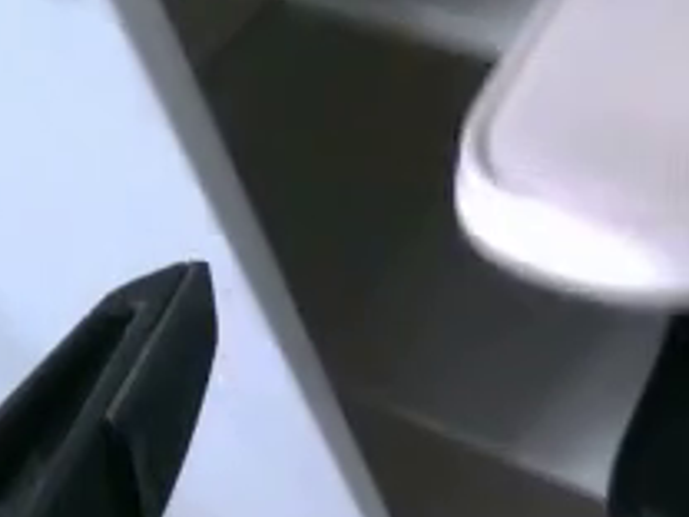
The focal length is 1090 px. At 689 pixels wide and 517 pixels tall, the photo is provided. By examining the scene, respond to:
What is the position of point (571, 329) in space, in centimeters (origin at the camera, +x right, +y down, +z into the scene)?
(10.4, 3.1, 49.0)

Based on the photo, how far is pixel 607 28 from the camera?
242mm

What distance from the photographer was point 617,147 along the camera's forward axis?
0.729 feet

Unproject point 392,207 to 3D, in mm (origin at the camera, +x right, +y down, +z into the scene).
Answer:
(26, -26, 559)

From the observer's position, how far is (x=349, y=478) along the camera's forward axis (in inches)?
15.75

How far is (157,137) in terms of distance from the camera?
0.279m

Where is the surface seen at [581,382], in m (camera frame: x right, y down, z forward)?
(0.105, 0.054, 0.473)

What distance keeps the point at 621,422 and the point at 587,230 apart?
0.265 metres

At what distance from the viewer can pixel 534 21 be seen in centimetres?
25.4

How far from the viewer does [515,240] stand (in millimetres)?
221

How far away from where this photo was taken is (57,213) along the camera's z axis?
348mm

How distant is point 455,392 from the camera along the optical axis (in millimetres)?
490

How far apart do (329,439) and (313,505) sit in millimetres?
68

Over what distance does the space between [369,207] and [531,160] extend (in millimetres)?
340

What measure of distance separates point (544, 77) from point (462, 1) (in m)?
0.050

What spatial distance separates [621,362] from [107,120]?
0.884ft

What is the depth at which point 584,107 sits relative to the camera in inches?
9.06

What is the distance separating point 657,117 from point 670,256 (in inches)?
1.37
